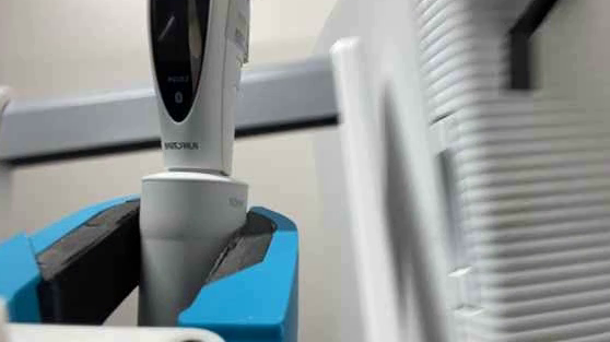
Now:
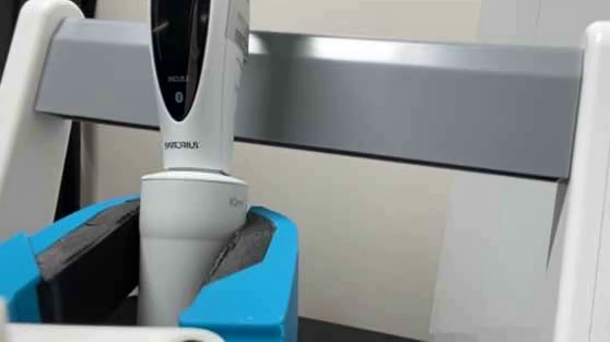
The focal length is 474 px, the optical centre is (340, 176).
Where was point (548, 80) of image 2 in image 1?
[323, 73]
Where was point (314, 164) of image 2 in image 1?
hidden
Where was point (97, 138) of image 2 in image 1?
out of view
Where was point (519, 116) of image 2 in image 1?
[314, 93]
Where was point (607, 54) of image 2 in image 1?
[346, 54]
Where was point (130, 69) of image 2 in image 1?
[65, 119]
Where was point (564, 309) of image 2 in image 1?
[355, 176]
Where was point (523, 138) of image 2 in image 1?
[318, 103]
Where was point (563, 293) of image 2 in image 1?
[353, 169]
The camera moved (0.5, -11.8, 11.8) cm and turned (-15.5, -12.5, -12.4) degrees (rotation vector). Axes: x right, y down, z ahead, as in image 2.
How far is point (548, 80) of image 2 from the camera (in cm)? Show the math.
Same point in image 1: (323, 73)
Lens distortion: small
Without the rotation = (323, 73) rotated by (15.5, 12.5, 12.4) degrees = (472, -67)
Parallax in y = -67 - 80 = -147 px
Pixels from centre = -67 - 176 = -243 px
Depth = (focal length · move down - pixels from centre · move ahead) / parallax = (474 · (-11.8) - (-243) · 11.8) / (-147) = (-5593.2 - (-2867.4)) / (-147) = -2725.8 / (-147) = 18.5 cm
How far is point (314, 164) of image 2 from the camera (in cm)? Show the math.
Same point in image 1: hidden, so can't triangulate
Estimated depth ≈ 88.3 cm
